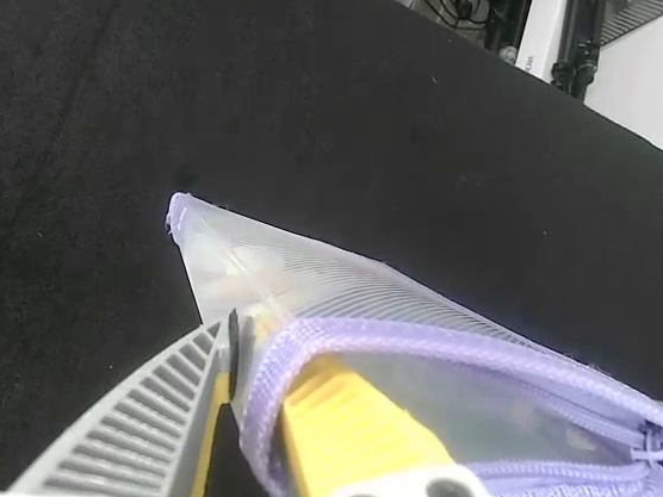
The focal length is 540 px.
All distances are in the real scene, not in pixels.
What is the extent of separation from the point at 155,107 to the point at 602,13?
132.6 centimetres

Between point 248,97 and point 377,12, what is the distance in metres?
0.112

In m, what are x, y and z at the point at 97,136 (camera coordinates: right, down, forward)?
(-0.132, -0.063, 0.300)

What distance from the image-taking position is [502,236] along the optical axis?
38.1cm

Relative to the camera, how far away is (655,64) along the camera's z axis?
1.089 m

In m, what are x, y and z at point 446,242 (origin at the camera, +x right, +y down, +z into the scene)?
(0.076, -0.004, 0.366)

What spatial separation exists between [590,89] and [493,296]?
1.005m

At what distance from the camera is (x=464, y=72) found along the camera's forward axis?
386 millimetres

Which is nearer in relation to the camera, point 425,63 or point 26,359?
point 26,359

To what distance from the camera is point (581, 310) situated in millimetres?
395

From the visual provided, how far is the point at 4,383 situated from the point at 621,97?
118.1cm

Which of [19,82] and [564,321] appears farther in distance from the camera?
[564,321]

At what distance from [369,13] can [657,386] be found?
1.099 feet

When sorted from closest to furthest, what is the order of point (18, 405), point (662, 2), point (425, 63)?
point (18, 405), point (425, 63), point (662, 2)

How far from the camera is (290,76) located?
34.3 centimetres

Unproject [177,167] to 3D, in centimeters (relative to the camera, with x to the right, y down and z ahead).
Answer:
(-9.0, -4.8, 31.3)

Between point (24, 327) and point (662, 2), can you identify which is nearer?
point (24, 327)

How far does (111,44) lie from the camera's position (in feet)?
1.011

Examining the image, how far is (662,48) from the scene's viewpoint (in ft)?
3.608

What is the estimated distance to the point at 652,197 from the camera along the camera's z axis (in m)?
0.428

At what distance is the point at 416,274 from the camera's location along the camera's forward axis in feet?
1.168

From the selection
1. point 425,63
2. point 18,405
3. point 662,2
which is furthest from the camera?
point 662,2

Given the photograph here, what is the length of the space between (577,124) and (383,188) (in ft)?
0.549
